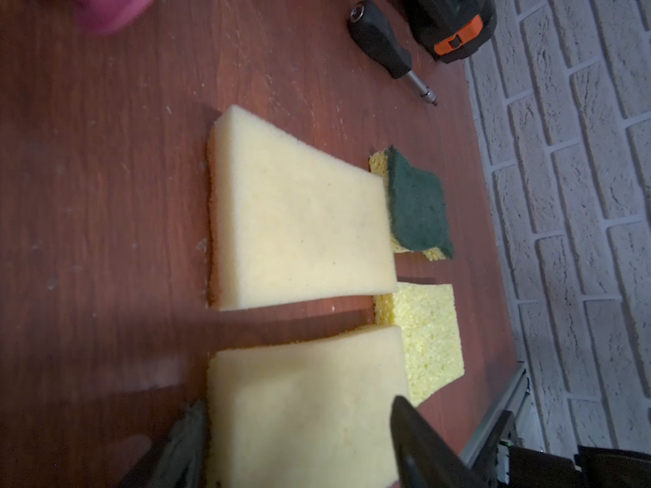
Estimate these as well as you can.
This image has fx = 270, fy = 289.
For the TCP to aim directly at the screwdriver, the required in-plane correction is 0.056 m to the right and 0.138 m up.
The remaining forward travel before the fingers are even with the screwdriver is 0.209 m.
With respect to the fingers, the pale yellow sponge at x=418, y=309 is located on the right.
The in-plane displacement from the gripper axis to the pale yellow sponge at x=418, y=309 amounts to 0.087 m to the right and 0.038 m down.
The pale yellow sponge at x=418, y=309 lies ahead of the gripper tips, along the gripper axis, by 0.099 m.
